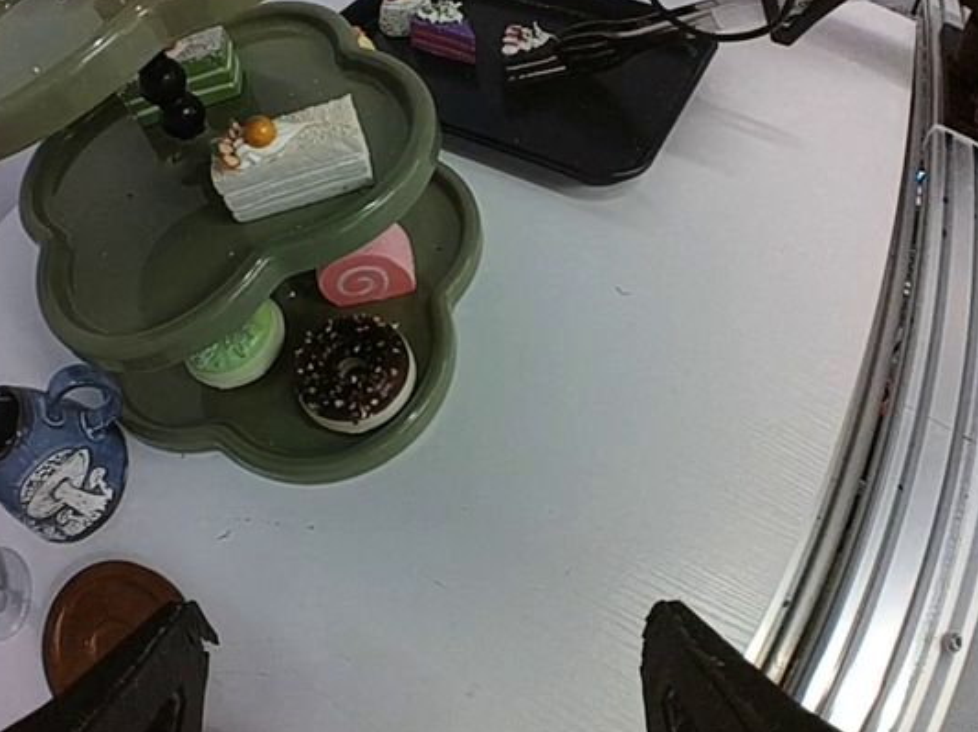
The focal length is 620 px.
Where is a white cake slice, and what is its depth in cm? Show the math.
Location: (290, 156)
Edge pixels: (214, 183), (365, 137)
Size in the image = √((365 - 214)² + (183 - 137)²) = 158 px
Actual size ≈ 6.6 cm
Depth = focal length × actual size / size in the image = 620 × 6.6 / 158 = 25.9 cm
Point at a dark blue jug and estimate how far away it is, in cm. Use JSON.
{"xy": [33, 448], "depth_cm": 29.6}
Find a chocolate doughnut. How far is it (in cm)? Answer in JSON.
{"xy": [351, 373], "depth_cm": 33.7}
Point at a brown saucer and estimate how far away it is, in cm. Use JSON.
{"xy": [107, 613], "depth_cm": 30.3}
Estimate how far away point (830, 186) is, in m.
0.396
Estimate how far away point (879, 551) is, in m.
0.255
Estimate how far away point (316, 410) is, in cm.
33.3
